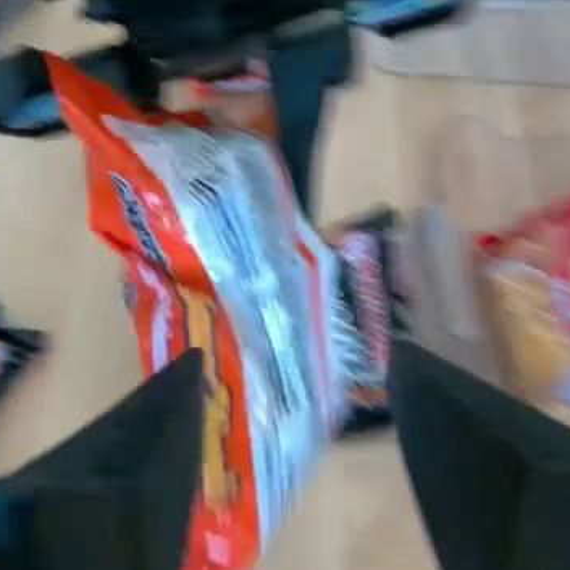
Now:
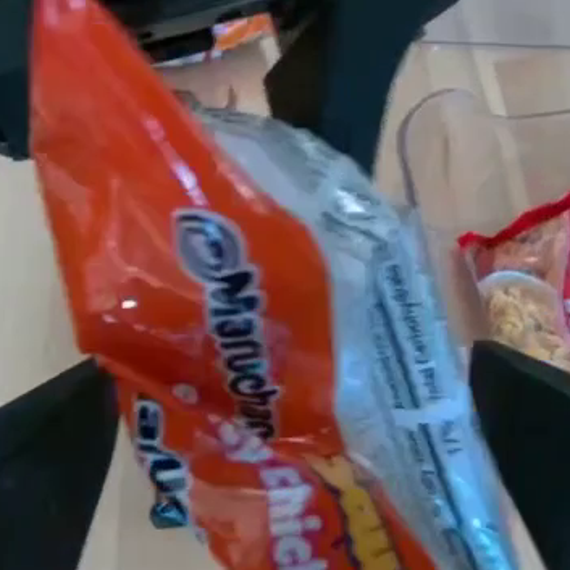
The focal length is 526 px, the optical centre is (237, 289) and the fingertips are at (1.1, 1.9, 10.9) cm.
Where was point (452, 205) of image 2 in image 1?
[471, 209]
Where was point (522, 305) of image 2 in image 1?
[523, 290]
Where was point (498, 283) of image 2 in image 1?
[505, 273]
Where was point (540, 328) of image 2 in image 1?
[536, 307]
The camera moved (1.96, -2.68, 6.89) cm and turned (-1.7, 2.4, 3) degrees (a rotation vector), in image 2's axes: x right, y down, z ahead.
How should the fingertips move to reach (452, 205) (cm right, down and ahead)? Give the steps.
Same point in image 1: (471, 209)
Lens distortion: small
With the camera's turn undone = (471, 209) rotated by (1.7, -2.4, -3) degrees = (441, 183)
Shift in y = 183 - 205 = -22 px
Pixels from centre = 183 - 289 = -106 px
Depth = (focal length × move down - pixels from centre × move ahead) / shift = (526 × (-2.68) - (-106) × 6.89) / (-22) = (-1409.68 - (-730.34)) / (-22) = -679.34 / (-22) = 30.9 cm
Right of the camera = (x - centre x) × depth / focal length = (452 - 237) × 30.9 / 526 = 12.6 cm
Down from the camera = (y - centre y) × depth / focal length = (205 - 289) × 30.9 / 526 = -4.9 cm
Offset = (right, down, depth) - fingertips = (12.6, -4.9, 30.9) - (1.1, 1.9, 10.9) = (11.5, -6.8, 20.0) cm
Is that point where the fingertips would close? no
